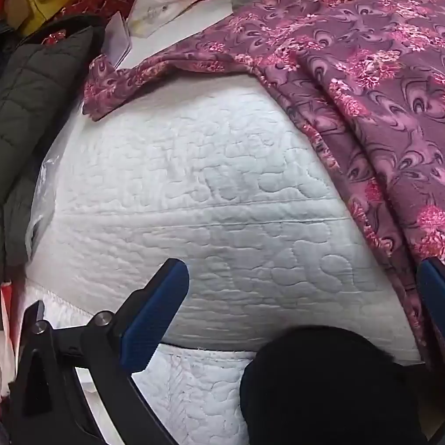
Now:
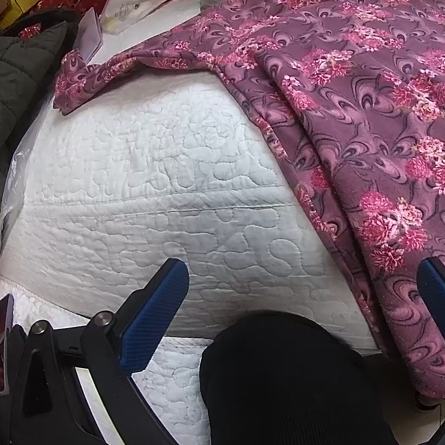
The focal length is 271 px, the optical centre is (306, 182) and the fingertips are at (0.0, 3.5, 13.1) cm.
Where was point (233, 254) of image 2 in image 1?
[281, 270]
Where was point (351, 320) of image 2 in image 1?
[399, 334]
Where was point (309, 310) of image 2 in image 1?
[357, 325]
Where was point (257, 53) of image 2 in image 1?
[299, 54]
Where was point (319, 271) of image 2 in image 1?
[371, 287]
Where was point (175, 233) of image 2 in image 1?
[219, 247]
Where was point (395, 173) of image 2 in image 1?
out of view
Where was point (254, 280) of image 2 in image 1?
[302, 297]
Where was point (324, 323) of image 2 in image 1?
[371, 337]
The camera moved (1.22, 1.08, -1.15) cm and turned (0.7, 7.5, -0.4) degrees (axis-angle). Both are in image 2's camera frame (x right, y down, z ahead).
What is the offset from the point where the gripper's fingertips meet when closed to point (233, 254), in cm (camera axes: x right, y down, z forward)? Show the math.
In image 1: (281, 270)
Lens distortion: small
Corrected for the turn = (281, 270) rotated by (-0.7, -7.5, 0.4) degrees = (244, 275)
Shift in y = 275 − 254 = 21 px
Pixels from centre = 275 − 182 = 93 px
Depth = (focal length × move down − pixels from centre × move ahead) / shift = (271 × 1.08 − 93 × (-1.15)) / 21 = (292.68 − (-106.95)) / 21 = 399.63 / 21 = 19.0 cm
Right of the camera ≈ -5.4 cm
Down from the camera ≈ 5.3 cm
From the fingertips = (right, down, depth) − fingertips = (-5.4, 5.3, 19.0) − (0.0, 3.5, 13.1) = (-5.4, 1.8, 5.9) cm
Between the fingers? no
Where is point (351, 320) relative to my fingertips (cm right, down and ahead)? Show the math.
In image 1: (399, 334)
Lens distortion: too large to triangulate
Depth ≈ 18.5 cm
Right of the camera ≈ 3.4 cm
Down from the camera ≈ 10.4 cm
From the fingertips = (right, down, depth) − fingertips = (3.4, 10.4, 18.5) − (0.0, 3.5, 13.1) = (3.4, 6.9, 5.4) cm
Between the fingers? no
